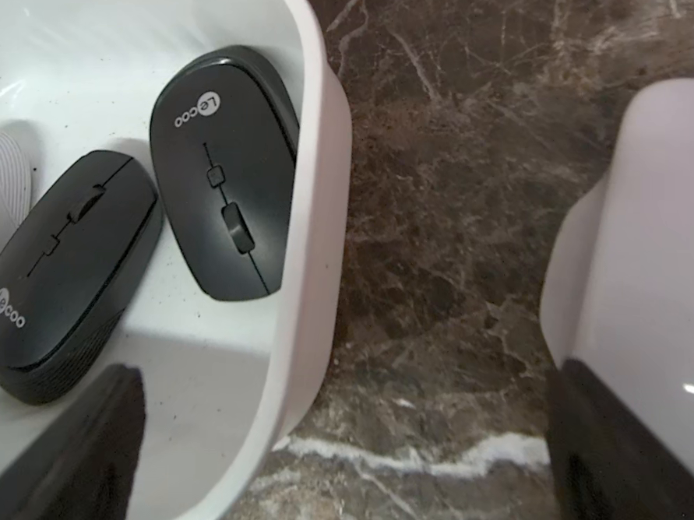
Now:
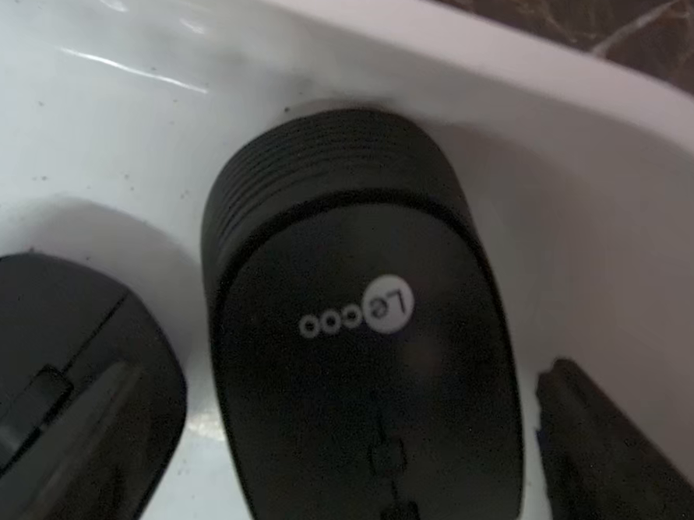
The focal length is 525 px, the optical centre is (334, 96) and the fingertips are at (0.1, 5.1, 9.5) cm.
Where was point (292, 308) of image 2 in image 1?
[172, 116]
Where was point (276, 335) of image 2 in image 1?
[167, 129]
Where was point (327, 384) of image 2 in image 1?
[188, 145]
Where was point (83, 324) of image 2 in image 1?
[111, 169]
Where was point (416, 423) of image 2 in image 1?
[228, 157]
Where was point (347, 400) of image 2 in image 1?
[196, 150]
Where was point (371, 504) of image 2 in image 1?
[214, 204]
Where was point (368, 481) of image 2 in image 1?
[209, 191]
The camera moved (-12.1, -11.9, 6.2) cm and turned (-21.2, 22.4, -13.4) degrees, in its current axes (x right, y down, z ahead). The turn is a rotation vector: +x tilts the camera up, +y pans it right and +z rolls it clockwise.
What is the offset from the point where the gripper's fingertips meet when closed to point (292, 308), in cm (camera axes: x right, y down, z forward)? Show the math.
In image 1: (172, 116)
Lens distortion: small
Without the rotation = (172, 116) rotated by (21.2, -22.4, 13.4) degrees = (-100, -190)
Parallax in y = -190 - 308 = -498 px
Pixels from centre = -190 - 96 = -286 px
Depth = (focal length × move down - pixels from centre × move ahead) / parallax = (525 × (-11.9) - (-286) × 6.2) / (-498) = (-6247.5 - (-1773.2)) / (-498) = -4474.3 / (-498) = 9.0 cm
Right of the camera ≈ -0.7 cm
Down from the camera ≈ 3.4 cm
From the fingertips = (right, down, depth) - fingertips = (-0.7, 3.4, 9.0) - (0.1, 5.1, 9.5) = (-0.8, -1.7, -0.5) cm
If I closed now, would that point be between the fingertips? maybe
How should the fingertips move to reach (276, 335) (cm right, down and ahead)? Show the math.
In image 1: (167, 129)
Lens distortion: small
Without the rotation = (167, 129) rotated by (21.2, -22.4, 13.4) degrees = (-109, -174)
Parallax in y = -174 - 335 = -509 px
Pixels from centre = -174 - 96 = -270 px
Depth = (focal length × move down - pixels from centre × move ahead) / parallax = (525 × (-11.9) - (-270) × 6.2) / (-509) = (-6247.5 - (-1674)) / (-509) = -4573.5 / (-509) = 9.0 cm
Right of the camera ≈ -1.0 cm
Down from the camera ≈ 3.8 cm
From the fingertips = (right, down, depth) - fingertips = (-1.0, 3.8, 9.0) - (0.1, 5.1, 9.5) = (-1.1, -1.3, -0.5) cm
If I closed now, would that point be between the fingertips? maybe
